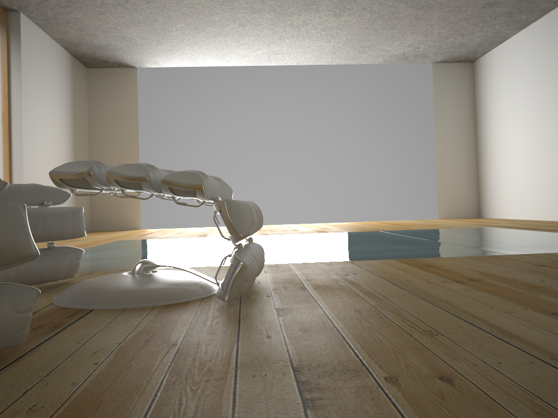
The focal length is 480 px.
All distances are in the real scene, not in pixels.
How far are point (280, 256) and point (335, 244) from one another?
0.80 m

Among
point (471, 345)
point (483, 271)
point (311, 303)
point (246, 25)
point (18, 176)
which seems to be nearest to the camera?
point (471, 345)

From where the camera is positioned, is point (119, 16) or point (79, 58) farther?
point (79, 58)

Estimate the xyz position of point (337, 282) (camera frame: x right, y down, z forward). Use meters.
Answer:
(0.20, 0.31, 1.70)

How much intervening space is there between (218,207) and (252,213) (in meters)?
0.14

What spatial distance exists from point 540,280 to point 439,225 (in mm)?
4158

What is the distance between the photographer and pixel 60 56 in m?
6.22

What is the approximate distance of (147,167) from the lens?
4.65 feet

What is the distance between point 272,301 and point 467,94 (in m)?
7.12

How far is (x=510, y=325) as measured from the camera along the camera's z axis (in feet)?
3.43

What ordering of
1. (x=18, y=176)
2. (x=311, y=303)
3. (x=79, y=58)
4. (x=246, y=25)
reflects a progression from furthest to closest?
(x=79, y=58) → (x=246, y=25) → (x=18, y=176) → (x=311, y=303)

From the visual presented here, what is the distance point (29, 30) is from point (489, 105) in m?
6.16

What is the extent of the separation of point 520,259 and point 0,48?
521cm

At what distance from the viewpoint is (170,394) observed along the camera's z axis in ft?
2.36

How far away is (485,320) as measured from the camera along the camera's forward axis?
3.59ft

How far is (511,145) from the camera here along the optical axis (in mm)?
6556

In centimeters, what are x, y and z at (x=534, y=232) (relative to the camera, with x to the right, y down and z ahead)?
(207, 31, 392)

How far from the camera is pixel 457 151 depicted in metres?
7.55

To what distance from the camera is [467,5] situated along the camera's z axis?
5372 mm

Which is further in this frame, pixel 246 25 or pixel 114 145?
pixel 114 145

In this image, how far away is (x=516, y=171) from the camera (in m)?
6.47

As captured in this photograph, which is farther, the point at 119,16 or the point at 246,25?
the point at 246,25

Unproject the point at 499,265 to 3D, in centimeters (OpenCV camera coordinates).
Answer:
(92, 30, 201)
